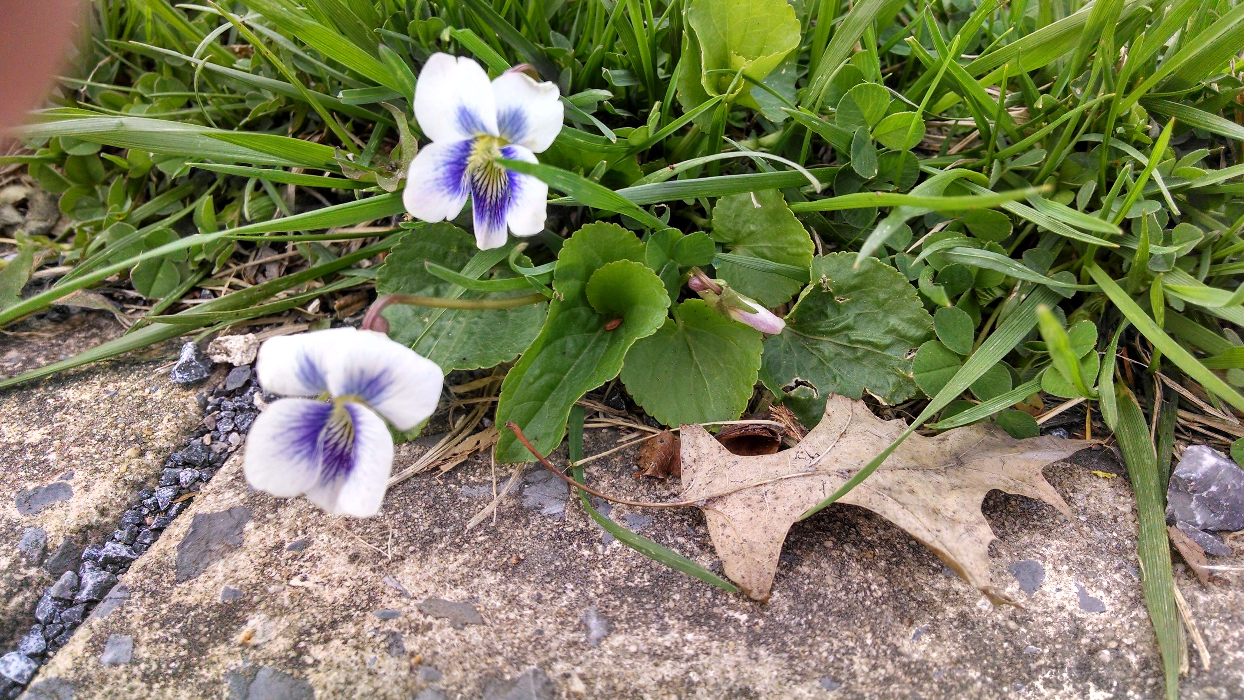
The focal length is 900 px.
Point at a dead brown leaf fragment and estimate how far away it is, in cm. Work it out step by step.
Pixel: (891, 492)
Edge pixels: (682, 496), (1089, 444)
Size in the image = sqrt((1089 - 682)**2 + (496 - 444)**2) = 410 px
True size ~ 6.8 cm
Depth = focal length * true size / size in the image = 900 * 6.8 / 410 = 14.9 cm
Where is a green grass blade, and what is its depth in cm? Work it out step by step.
Pixel: (961, 379)
Edge pixels: (801, 519), (1052, 292)
Size in the image = sqrt((1052 - 801)**2 + (519 - 292)**2) = 338 px
True size ~ 5.9 cm
Depth = focal length * true size / size in the image = 900 * 5.9 / 338 = 15.7 cm
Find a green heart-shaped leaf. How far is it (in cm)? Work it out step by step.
Pixel: (581, 335)
Edge pixels: (506, 461), (636, 238)
Size in the image = sqrt((636 - 506)**2 + (461 - 238)**2) = 258 px
True size ~ 4.5 cm
Depth = focal length * true size / size in the image = 900 * 4.5 / 258 = 15.7 cm
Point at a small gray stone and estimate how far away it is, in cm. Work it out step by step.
Pixel: (209, 540)
Edge pixels: (177, 572), (246, 507)
Size in the image = sqrt((246 - 177)**2 + (572 - 507)**2) = 95 px
True size ~ 1.6 cm
Depth = focal length * true size / size in the image = 900 * 1.6 / 95 = 15.2 cm
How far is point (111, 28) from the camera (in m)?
0.216
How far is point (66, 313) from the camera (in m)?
0.199
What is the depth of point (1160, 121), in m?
0.171
